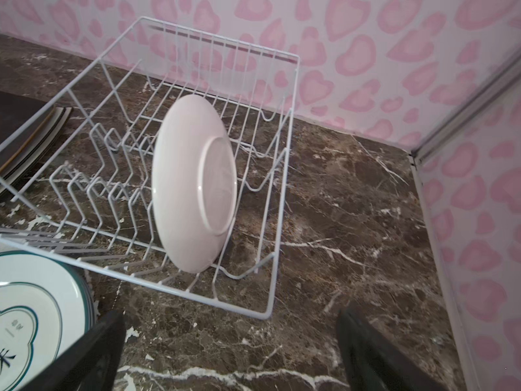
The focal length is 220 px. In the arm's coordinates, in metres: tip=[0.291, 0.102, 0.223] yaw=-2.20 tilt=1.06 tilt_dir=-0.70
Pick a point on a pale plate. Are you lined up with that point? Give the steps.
Pale plate: pixel (193, 170)
Spot straight below the gripper: (207, 342)
Offset right in the picture ≈ -0.026 m
Offset up in the picture ≈ 0.132 m
Picture right, in the arm's axes = (cos(yaw), sin(yaw)) = (cos(-2.20), sin(-2.20)) = (-0.589, -0.808)
Picture up, in the arm's axes = (-sin(yaw), cos(yaw)) = (0.808, -0.589)
Move = offset right × picture right + offset up × picture up = -0.026 × (-0.589, -0.808) + 0.132 × (0.808, -0.589) = (0.122, -0.057) m
New position = tip + move = (0.291, 0.102) + (0.122, -0.057) = (0.413, 0.045) m
Length of the move = √(0.122² + (-0.057)²) = 0.135 m
Lined up (within 0.02 m)? 0.135 ≥ 0.02, so no
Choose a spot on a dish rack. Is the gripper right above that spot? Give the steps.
Dish rack: pixel (95, 230)
Spot straight below the gripper: (207, 342)
Offset right in the picture ≈ -0.161 m
Offset up in the picture ≈ 0.124 m
Picture right, in the arm's axes = (cos(yaw), sin(yaw)) = (cos(-2.20), sin(-2.20)) = (-0.589, -0.808)
Picture up, in the arm's axes = (-sin(yaw), cos(yaw)) = (0.808, -0.589)
Move = offset right × picture right + offset up × picture up = -0.161 × (-0.589, -0.808) + 0.124 × (0.808, -0.589) = (0.195, 0.057) m
New position = tip + move = (0.291, 0.102) + (0.195, 0.057) = (0.486, 0.159) m
Length of the move = √(0.195² + 0.057²) = 0.203 m
Lined up (within 0.02 m)? 0.203 ≥ 0.02, so no
